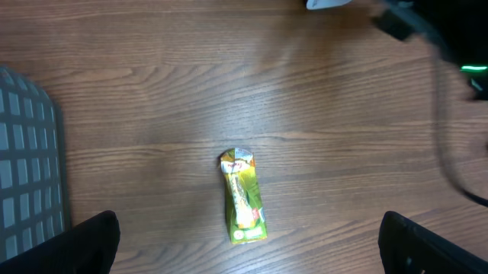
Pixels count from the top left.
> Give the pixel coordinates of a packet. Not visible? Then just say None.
(244,199)
